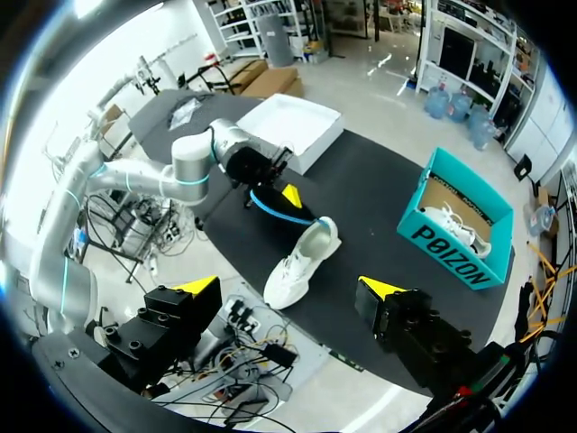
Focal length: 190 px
lens-to-spot at (296, 84) distance: 199 centimeters
sensor-to-spot at (125, 204) distance: 164 centimeters
the spot at (403, 263) depth value: 49 centimeters
straight-line distance the spot at (348, 251) to the spot at (235, 171): 39 centimeters
the spot at (348, 251) z distance from camera: 55 centimeters
the spot at (194, 78) → the spot at (270, 327) length: 533 centimeters
which farther the spot at (194, 78) or the spot at (235, 171): The spot at (194, 78)
viewer distance to the spot at (270, 327): 104 centimeters
